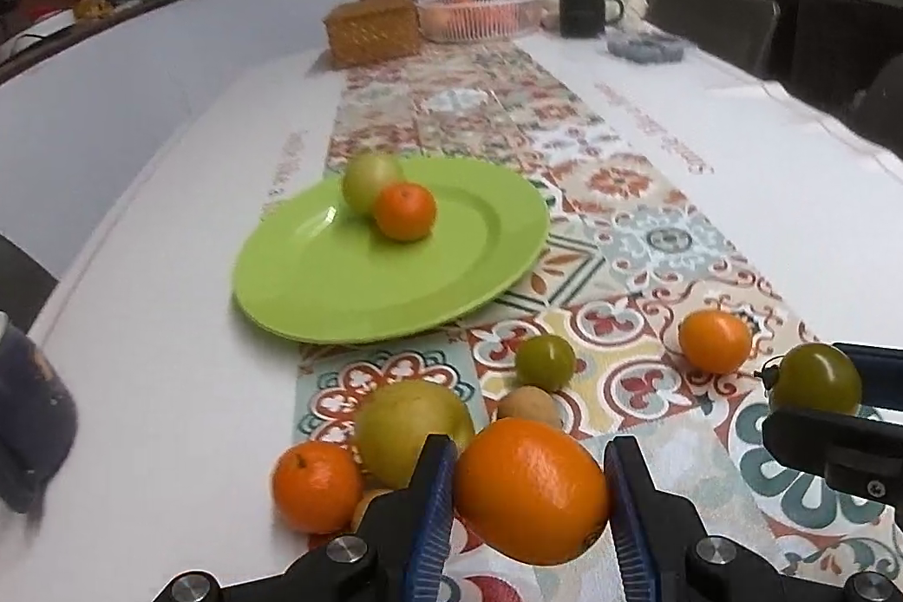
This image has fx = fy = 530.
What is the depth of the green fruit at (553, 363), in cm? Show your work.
True size ≈ 2.9 cm
Opposite edges: (516, 352), (574, 370)
Size in the image = √((574 − 516)² + (370 − 352)²) = 61 px
Distance from the camera = focal length × true size / size in the image = 530 × 2.9 / 61 = 25.2 cm
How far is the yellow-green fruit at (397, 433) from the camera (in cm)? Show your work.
True size ≈ 4.7 cm
Opposite edges: (360, 457), (457, 396)
Size in the image = √((457 − 360)² + (457 − 396)²) = 115 px
Distance from the camera = focal length × true size / size in the image = 530 × 4.7 / 115 = 21.7 cm
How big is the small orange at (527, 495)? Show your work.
True size ≈ 2.9 cm
Opposite edges: (484, 539), (579, 445)
Size in the image = √((579 − 484)² + (539 − 445)²) = 134 px
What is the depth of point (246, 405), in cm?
26.4
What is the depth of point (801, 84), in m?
1.81
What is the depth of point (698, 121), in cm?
53.6
